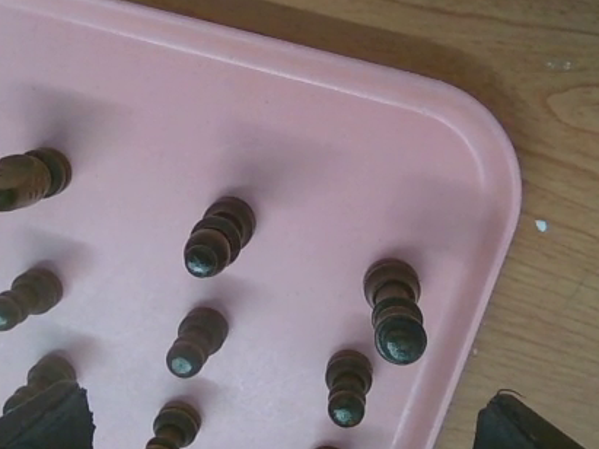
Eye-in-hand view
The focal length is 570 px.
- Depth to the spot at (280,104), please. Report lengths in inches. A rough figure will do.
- 7 in
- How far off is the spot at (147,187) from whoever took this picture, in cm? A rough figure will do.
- 19 cm
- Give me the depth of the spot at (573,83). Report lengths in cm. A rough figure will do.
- 17 cm
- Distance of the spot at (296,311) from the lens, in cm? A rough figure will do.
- 19 cm
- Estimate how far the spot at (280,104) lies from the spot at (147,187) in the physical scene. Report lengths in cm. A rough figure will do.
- 5 cm
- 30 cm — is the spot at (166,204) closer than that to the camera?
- Yes
